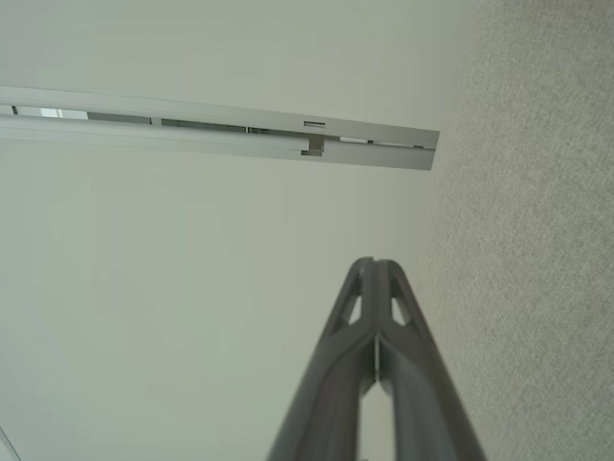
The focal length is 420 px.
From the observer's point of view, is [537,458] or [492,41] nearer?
[537,458]

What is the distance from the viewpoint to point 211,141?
2.377ft

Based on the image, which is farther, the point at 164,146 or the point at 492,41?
the point at 164,146

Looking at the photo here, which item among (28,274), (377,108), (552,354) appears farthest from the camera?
(28,274)

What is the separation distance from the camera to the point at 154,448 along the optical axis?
1.14 meters

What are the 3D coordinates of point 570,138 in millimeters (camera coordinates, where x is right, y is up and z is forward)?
(124, 43, 184)

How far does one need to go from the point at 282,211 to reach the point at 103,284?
1.272 feet

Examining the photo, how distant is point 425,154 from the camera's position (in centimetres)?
72.7

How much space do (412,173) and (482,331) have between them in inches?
20.54

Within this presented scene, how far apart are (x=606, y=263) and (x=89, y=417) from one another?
3.950ft

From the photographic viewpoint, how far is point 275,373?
1.01 meters

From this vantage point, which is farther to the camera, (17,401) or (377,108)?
(17,401)

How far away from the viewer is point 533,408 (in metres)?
0.20

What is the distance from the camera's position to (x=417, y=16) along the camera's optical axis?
0.62m

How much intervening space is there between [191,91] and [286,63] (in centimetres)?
15.8

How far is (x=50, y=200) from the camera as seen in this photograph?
2.582ft

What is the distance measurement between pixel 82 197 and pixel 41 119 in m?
0.14

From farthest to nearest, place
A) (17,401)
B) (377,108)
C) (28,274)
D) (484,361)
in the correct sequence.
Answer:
(17,401) → (28,274) → (377,108) → (484,361)

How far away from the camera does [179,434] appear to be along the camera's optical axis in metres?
1.10

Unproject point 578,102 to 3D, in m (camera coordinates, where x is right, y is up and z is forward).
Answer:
(0.126, 0.059, 0.179)

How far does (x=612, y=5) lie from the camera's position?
0.16 metres

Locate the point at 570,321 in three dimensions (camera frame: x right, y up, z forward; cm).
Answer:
(12.0, -4.2, 17.6)

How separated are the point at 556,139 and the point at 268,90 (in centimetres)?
55.6
